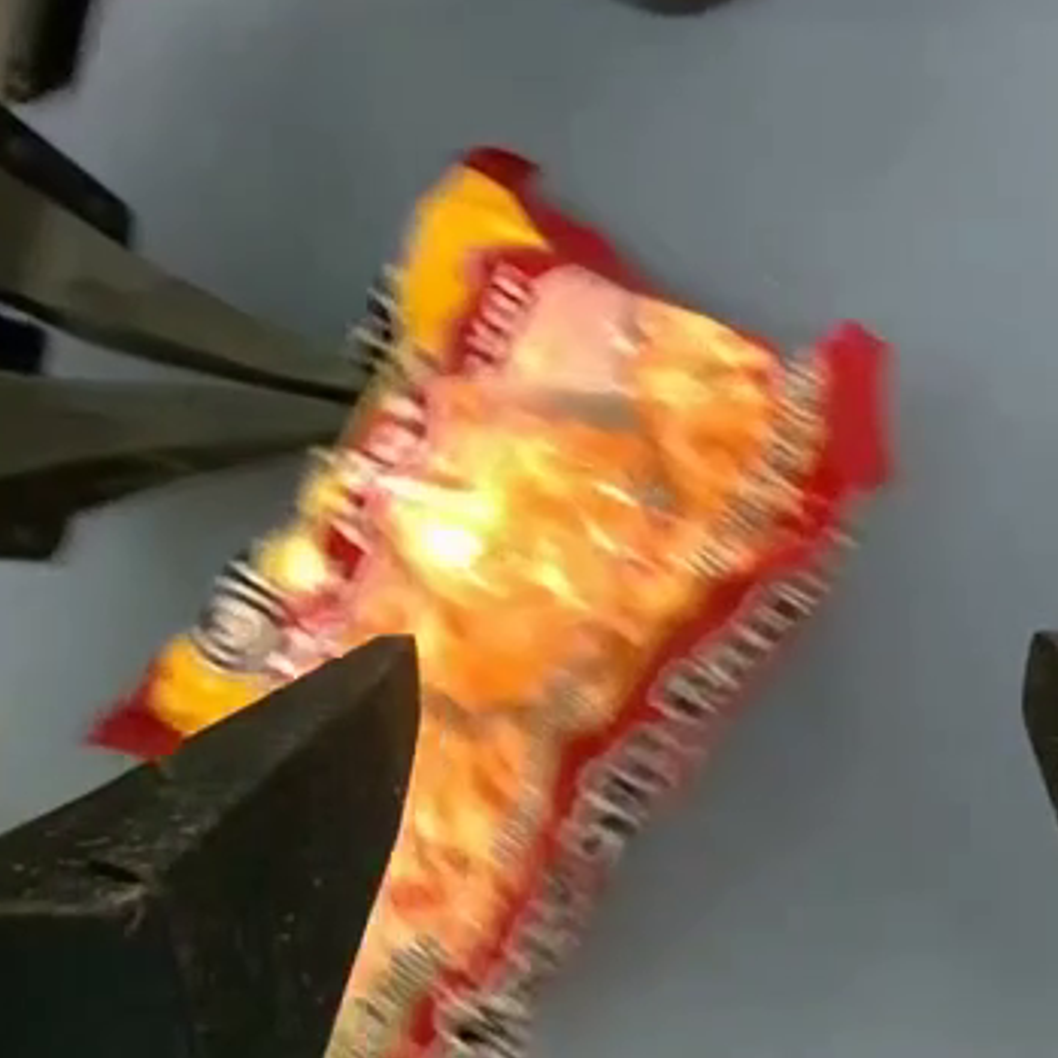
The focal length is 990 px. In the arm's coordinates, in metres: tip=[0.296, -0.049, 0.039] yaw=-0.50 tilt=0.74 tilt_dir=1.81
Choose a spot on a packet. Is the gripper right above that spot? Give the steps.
Packet: pixel (571, 556)
Spot straight below the gripper: (878, 686)
Error right in the picture ≈ -0.024 m
Error up in the picture ≈ 0.017 m
Picture right, in the arm's axes = (cos(yaw), sin(yaw)) = (cos(-0.50), sin(-0.50)) = (0.878, -0.479)
Picture up, in the arm's axes = (-sin(yaw), cos(yaw)) = (0.479, 0.878)
Move = error right × picture right + error up × picture up = -0.024 × (0.878, -0.479) + 0.017 × (0.479, 0.878) = (-0.013, 0.026) m
New position = tip + move = (0.296, -0.049) + (-0.013, 0.026) = (0.283, -0.023) m
Length of the move = √((-0.013)² + 0.026²) = 0.029 m
Lined up (within 0.02 m)? 0.029 ≥ 0.02, so no
